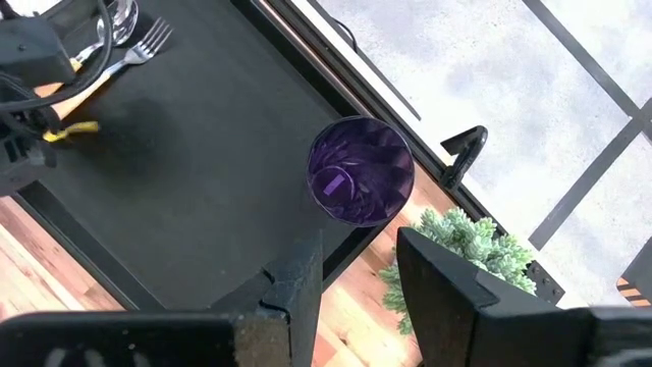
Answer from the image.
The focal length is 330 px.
> To get the plant at (496,254) out of the picture by the longest sideways route, do I slide it right or left? Answer in JSON.
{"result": "left"}
> Moving the fork at (141,52) only sideways to close the gap with the plant at (496,254), does it go left or right? Answer in JSON.
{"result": "right"}
> Compared with the plant at (496,254), does the fork at (141,52) have more room between it and the photo's top edge? Answer in JSON.
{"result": "no"}
